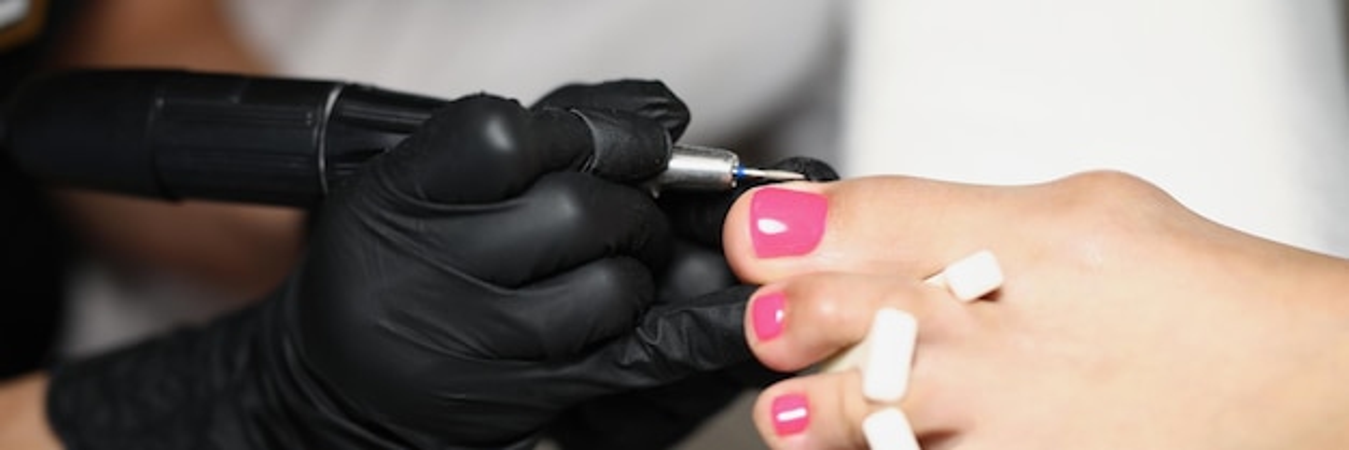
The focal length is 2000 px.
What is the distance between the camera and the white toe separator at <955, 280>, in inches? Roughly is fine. I'd estimate 14 in.
